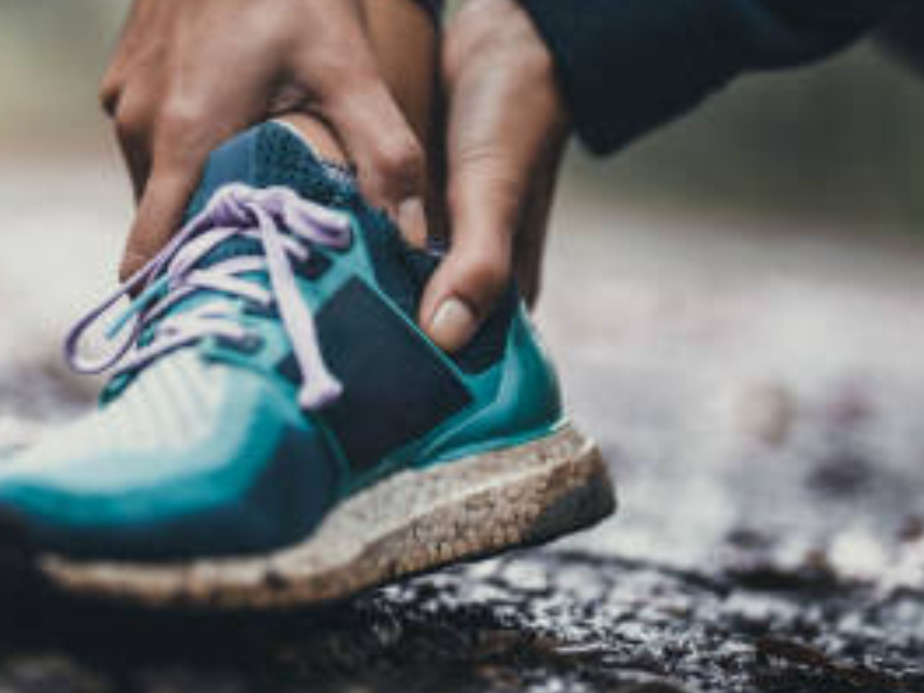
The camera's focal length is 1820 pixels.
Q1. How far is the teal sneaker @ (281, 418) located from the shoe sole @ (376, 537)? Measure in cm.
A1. 5.4 centimeters.

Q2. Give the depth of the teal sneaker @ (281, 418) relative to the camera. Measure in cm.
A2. 60.2 centimeters.

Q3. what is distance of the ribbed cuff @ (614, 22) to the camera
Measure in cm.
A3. 70.3 centimeters.

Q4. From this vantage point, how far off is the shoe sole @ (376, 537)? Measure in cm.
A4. 61.4 centimeters.

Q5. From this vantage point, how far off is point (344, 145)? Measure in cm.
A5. 68.2 centimeters.

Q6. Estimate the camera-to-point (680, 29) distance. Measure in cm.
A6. 70.3 centimeters.

